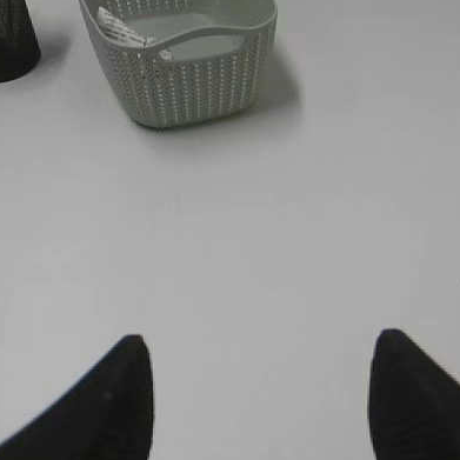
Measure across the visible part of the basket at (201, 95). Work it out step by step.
Real size ≈ 13.3 cm
Opposite edges: (99, 61), (265, 61)
Size in the image = 265 − 99 = 166 px
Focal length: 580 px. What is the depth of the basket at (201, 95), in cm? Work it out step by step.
Depth = focal length × real size ÷ size in the image = 580 × 13.3 ÷ 166 = 46.5 cm
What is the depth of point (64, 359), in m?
0.366
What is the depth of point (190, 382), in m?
0.358
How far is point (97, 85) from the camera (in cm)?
53.4
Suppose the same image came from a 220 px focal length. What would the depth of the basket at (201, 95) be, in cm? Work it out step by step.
Depth = focal length × real size ÷ size in the image = 220 × 13.3 ÷ 166 = 17.6 cm
